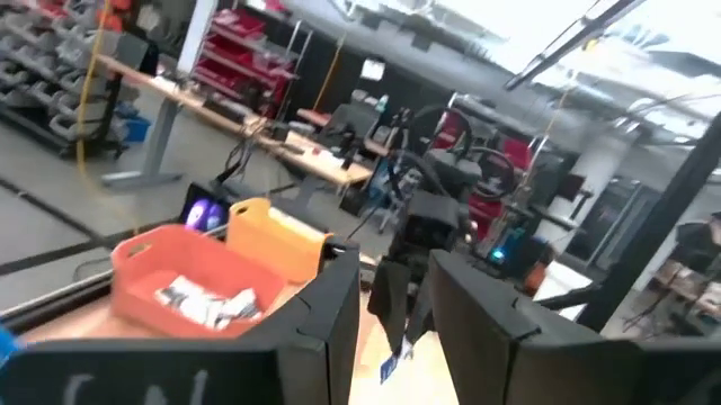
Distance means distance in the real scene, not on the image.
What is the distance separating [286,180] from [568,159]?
332.9 cm

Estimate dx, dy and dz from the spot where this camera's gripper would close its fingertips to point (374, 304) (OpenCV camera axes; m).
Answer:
(0.000, 0.072, 0.229)

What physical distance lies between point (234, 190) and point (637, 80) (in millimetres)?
4299

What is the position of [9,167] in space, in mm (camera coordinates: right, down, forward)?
(-2088, -230, 2132)

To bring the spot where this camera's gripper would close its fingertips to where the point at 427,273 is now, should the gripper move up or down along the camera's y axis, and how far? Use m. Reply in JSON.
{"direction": "down", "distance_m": 0.041}

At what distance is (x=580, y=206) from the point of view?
12.941ft

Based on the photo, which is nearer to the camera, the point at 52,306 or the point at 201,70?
the point at 52,306

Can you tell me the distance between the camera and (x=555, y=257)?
13.134ft

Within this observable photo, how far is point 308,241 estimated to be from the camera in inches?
31.44

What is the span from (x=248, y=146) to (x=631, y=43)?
11.733 feet

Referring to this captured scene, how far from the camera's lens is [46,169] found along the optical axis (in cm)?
228.1

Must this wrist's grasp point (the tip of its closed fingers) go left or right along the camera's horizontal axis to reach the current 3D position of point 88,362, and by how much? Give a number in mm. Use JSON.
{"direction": "left", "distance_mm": 35}

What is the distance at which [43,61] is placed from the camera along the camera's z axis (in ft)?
7.811

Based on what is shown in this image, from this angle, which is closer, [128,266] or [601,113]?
[128,266]

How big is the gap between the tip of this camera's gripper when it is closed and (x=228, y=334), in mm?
386

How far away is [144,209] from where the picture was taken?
93.22 inches

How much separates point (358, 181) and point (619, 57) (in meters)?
3.146

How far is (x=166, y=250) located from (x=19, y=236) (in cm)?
171.5

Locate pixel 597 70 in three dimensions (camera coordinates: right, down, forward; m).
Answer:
(2.555, -1.482, 3.938)

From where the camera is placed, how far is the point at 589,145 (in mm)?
4293

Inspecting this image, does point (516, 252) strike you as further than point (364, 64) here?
No

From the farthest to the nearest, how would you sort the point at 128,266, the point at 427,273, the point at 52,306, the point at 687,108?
the point at 687,108 > the point at 128,266 > the point at 52,306 > the point at 427,273

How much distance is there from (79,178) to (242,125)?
1209 millimetres

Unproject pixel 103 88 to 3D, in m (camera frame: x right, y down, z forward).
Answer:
(-1.785, -0.808, 2.474)

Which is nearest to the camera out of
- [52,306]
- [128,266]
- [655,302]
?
[52,306]

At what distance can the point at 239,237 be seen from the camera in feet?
2.263

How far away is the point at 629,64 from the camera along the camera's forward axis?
3617 mm
